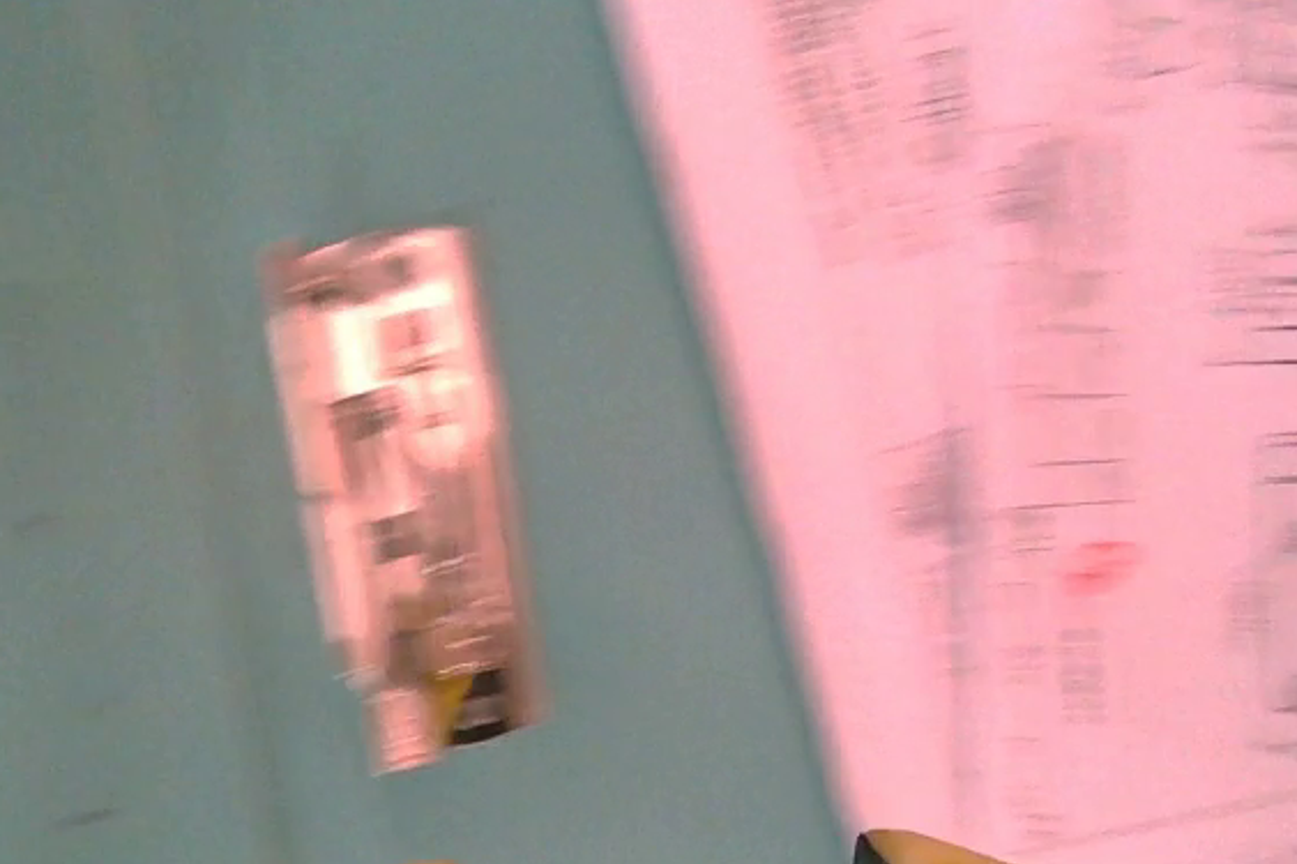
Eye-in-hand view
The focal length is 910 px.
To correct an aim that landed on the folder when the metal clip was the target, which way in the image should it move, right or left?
Left
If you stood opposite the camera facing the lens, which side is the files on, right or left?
Left
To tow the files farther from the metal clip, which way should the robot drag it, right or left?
Right
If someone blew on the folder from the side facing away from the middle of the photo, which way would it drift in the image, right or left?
Left
